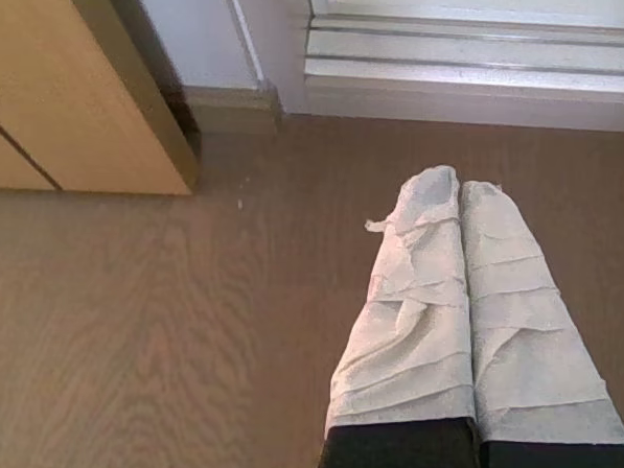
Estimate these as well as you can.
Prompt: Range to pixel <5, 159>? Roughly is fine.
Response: 30 inches

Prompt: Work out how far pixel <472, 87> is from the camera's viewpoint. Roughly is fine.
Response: 31 inches

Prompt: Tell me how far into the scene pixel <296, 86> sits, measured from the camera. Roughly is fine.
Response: 32 inches

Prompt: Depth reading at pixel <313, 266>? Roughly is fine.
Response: 31 inches

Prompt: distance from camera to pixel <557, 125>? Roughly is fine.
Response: 32 inches

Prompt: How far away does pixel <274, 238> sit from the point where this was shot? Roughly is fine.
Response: 32 inches

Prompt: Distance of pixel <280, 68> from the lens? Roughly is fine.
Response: 31 inches

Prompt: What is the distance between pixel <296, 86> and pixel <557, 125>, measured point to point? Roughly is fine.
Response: 13 inches

